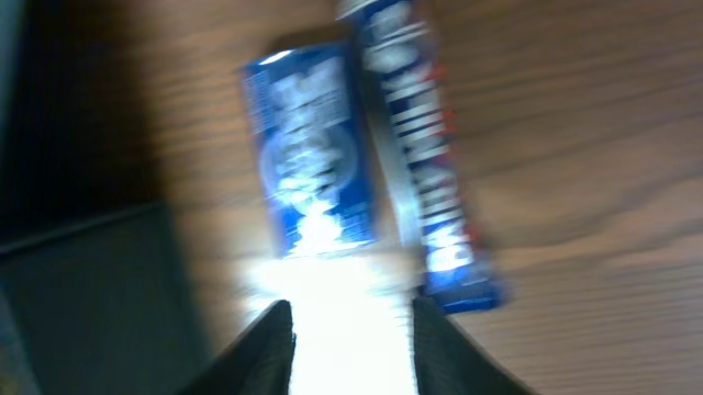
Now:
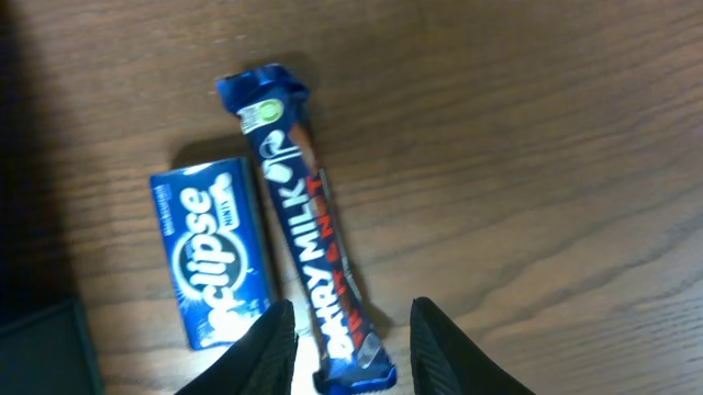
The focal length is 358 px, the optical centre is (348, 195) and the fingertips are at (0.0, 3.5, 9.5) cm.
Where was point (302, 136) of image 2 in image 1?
[428, 11]
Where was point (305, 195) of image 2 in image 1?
[429, 82]
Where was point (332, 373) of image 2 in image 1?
[431, 289]
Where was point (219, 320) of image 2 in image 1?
[309, 228]
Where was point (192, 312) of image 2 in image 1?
[281, 218]
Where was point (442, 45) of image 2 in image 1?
out of view
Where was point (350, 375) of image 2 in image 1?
[452, 292]
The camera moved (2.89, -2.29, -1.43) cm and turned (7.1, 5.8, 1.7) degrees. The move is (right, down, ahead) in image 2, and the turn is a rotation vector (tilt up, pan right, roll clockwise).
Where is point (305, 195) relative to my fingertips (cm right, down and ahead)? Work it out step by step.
Match in image 1: (429, 82)
Lens distortion: small
With the camera's turn undone = (429, 82) rotated by (-7.1, -5.8, -1.7) degrees = (387, 129)
Shift in x = 387 - 305 = 82 px
Pixels from centre = 387 - 348 = 39 px
Depth = (focal length * move right - pixels from centre * move ahead) / shift = (358 * 2.89 - 39 * (-1.43)) / 82 = (1034.62 - (-55.77)) / 82 = 1090.39 / 82 = 13.3 cm
Right of the camera = (x - centre x) * depth / focal length = (305 - 348) * 13.3 / 358 = -1.6 cm
Down from the camera = (y - centre y) * depth / focal length = (195 - 195) * 13.3 / 358 = 0.0 cm
From the fingertips = (right, down, depth) - fingertips = (-1.6, 0.0, 13.3) - (0.0, 3.5, 9.5) = (-1.6, -3.5, 3.8) cm
Between the fingers? no
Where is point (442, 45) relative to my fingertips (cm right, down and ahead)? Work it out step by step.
Match in image 1: out of view, so can't triangulate
Depth by eye ~ 16.7 cm
Right of the camera = (x - centre x) * depth / focal length = (442 - 348) * 16.7 / 358 = 4.4 cm
Down from the camera = (y - centre y) * depth / focal length = (45 - 195) * 16.7 / 358 = -7.0 cm
From the fingertips = (right, down, depth) - fingertips = (4.4, -7.0, 16.7) - (0.0, 3.5, 9.5) = (4.4, -10.5, 7.2) cm
Between the fingers? no
